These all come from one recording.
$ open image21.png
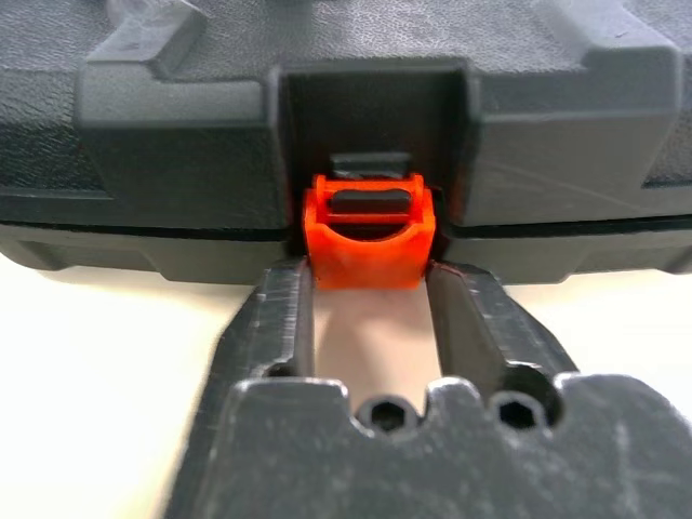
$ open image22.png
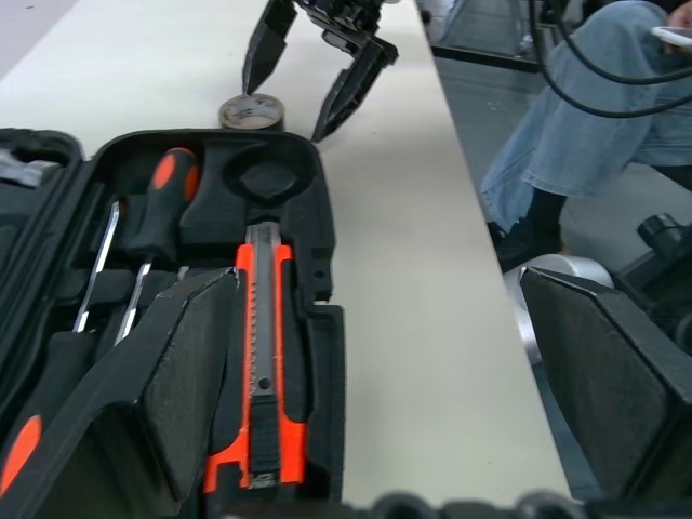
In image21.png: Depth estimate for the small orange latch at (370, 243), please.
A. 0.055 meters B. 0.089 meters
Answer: B. 0.089 meters
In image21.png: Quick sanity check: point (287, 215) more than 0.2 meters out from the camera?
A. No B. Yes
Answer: A. No
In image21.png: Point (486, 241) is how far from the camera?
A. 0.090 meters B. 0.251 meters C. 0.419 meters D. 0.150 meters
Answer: A. 0.090 meters
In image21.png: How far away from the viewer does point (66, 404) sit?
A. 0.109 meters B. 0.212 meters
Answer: A. 0.109 meters
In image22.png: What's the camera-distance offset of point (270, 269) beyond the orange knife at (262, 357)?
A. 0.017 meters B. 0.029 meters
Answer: B. 0.029 meters
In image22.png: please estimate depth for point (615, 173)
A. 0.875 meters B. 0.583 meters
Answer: A. 0.875 meters
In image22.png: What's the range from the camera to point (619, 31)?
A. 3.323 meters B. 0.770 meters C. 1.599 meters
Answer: B. 0.770 meters
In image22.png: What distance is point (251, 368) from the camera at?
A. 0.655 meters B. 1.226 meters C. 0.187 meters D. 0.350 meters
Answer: C. 0.187 meters
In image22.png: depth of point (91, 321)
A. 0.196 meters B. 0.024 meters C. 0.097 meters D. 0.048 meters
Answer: A. 0.196 meters
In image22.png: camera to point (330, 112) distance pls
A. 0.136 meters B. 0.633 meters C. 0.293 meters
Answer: C. 0.293 meters
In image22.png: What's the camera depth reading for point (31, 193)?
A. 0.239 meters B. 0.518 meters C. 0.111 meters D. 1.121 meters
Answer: A. 0.239 meters
